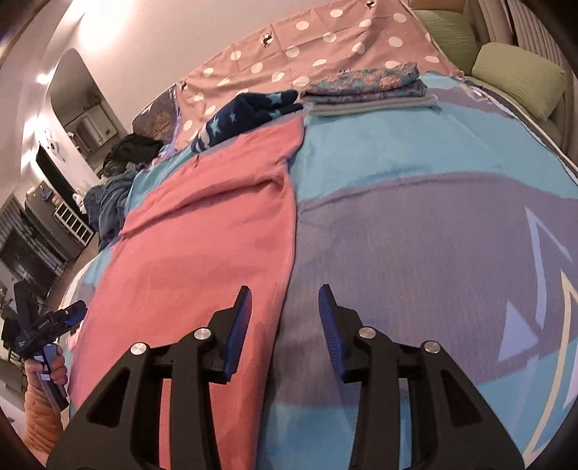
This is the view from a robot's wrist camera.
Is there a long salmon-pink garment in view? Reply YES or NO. YES
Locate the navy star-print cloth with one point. (245, 108)
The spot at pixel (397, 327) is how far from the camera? 102 millimeters
